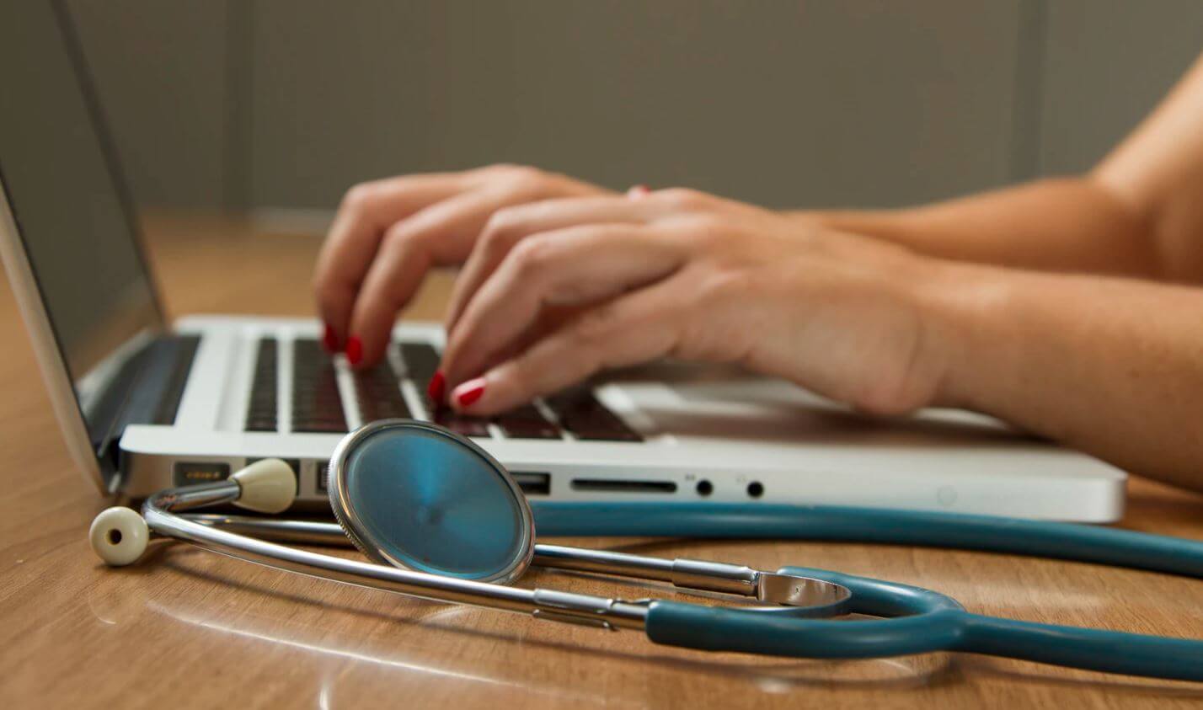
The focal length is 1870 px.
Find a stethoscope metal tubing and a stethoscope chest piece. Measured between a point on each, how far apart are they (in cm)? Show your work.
Stethoscope metal tubing: at (595, 562), depth ≈ 37.6 cm
Stethoscope chest piece: at (430, 502), depth ≈ 37.1 cm
Offset in the image plane ≈ 3.5 cm
Depth offset = 37.6 − 37.1 = 0.5 cm
Distance = √(offset in the image plane² + depth offset²) = √(3.5² + 0.5²) = 3.5 cm
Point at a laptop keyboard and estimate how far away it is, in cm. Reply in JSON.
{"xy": [395, 406], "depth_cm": 50.5}
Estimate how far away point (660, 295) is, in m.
0.50
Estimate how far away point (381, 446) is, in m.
0.37
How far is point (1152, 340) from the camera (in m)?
0.49
